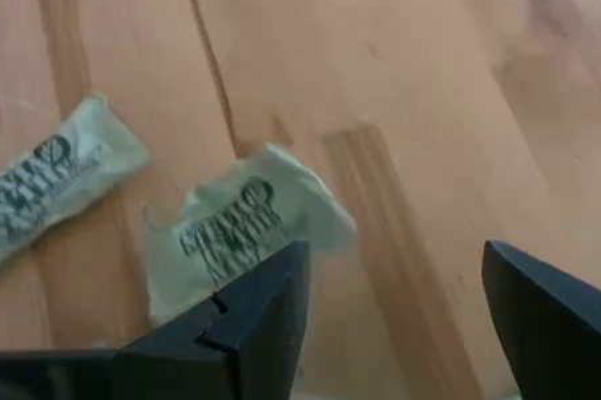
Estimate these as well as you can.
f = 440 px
What lateral offset separates the packet at (65, 173) from the gripper's fingertips in millimetres? Roughly is fine. Answer in JSON. Use signs: + is right.

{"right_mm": -91}

Vertical offset of the packet at (65, 173) w.r.t. gripper axis, end-effector frame. Give it in millimetres. Roughly is fine. Answer in JSON. Use signs: + is down.

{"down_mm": -19}

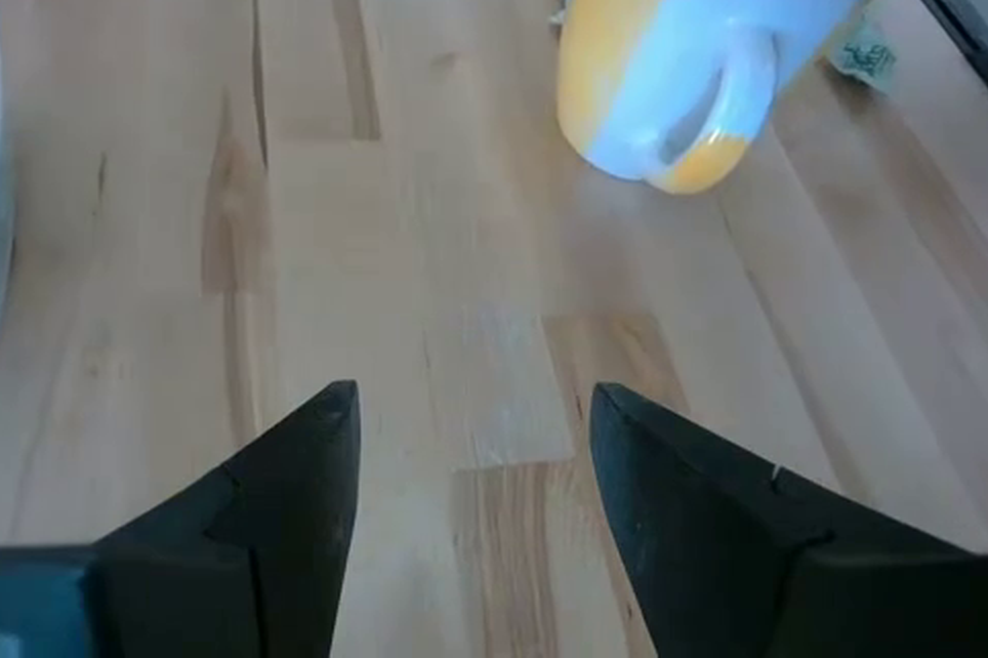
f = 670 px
What lateral offset separates the mug from the gripper's fingertips in millimetres? Roughly is fine. Answer in JSON. Use signs: + is right.

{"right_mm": 71}

Vertical offset of the mug w.r.t. gripper axis, end-effector frame. Give it in millimetres. Roughly is fine. Answer in JSON. Count down as positive.

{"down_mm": -69}

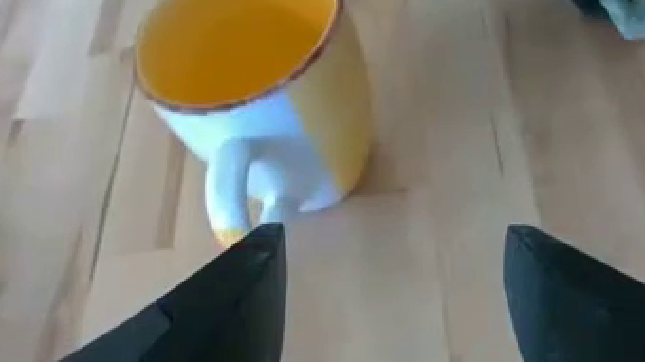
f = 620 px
What lateral offset separates the cup from the gripper's fingertips in millimetres? Roughly is fine. Answer in JSON. Use signs: + is right.

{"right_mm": -35}

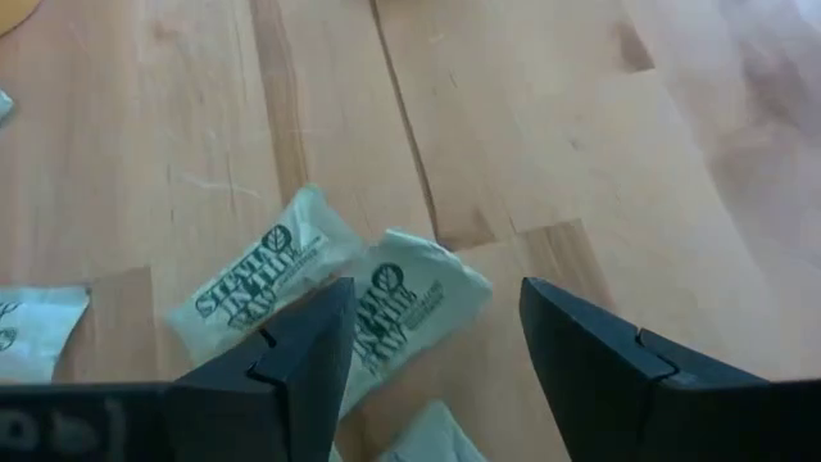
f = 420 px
What lateral offset separates the packet at (309, 244) from the gripper's fingertips in millimetres? Roughly is fine. Answer in JSON. Positive means right.

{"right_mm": -40}

